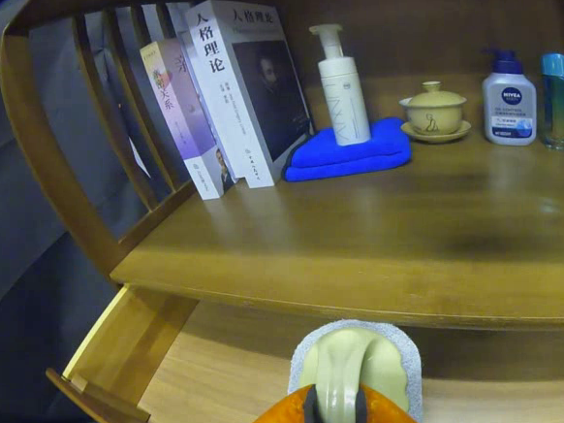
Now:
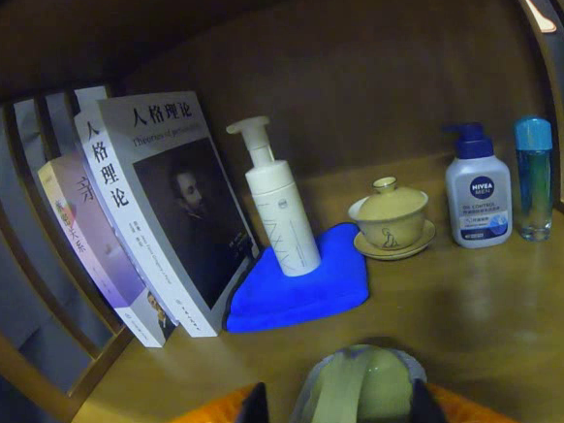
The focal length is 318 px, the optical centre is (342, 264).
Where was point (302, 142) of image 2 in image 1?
[364, 53]
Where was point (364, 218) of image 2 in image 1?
[413, 105]
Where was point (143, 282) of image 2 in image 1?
[215, 140]
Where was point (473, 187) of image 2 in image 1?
[504, 94]
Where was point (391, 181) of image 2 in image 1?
[437, 84]
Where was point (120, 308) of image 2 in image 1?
[191, 158]
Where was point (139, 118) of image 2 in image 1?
[237, 16]
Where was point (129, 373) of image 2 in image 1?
[183, 219]
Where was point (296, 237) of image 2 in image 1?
[354, 112]
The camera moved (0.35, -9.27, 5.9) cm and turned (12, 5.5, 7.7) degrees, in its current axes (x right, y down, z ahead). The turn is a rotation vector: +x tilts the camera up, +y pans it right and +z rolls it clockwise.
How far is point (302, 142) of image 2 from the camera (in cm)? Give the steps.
Match in image 1: (364, 53)
Lens distortion: too large to triangulate
Depth: about 34.2 cm
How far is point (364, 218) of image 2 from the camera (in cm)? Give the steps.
Match in image 1: (413, 105)
Lens distortion: too large to triangulate
Depth: about 30.0 cm
